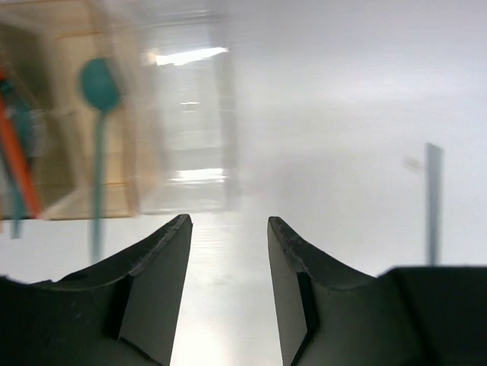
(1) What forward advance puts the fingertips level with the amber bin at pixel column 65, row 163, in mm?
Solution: 112 mm
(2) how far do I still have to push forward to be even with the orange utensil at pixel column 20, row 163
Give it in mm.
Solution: 82 mm
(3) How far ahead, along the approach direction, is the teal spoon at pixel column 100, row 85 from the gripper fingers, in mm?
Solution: 157 mm
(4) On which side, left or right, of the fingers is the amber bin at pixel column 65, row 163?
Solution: left
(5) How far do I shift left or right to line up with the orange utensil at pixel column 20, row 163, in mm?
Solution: 171 mm to the left
